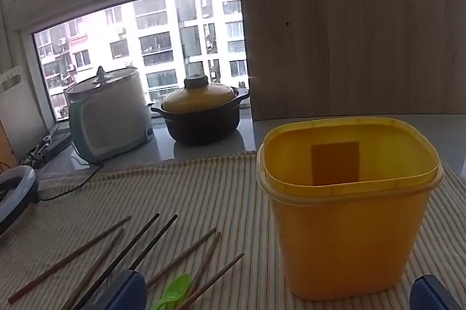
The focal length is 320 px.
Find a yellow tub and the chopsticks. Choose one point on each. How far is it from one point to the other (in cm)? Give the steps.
Yellow tub: at (348, 212), depth ~ 21.7 cm
Chopsticks: at (155, 244), depth ~ 37.5 cm
Gap in the image plane ~ 21.0 cm
Depth gap = 37.5 - 21.7 = 15.8 cm
Total distance = sqrt(gap in the image plane**2 + depth gap**2) = sqrt(21.0**2 + 15.8**2) = 26.3 cm
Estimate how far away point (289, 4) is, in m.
0.565
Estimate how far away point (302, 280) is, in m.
0.275
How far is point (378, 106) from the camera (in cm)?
67.1
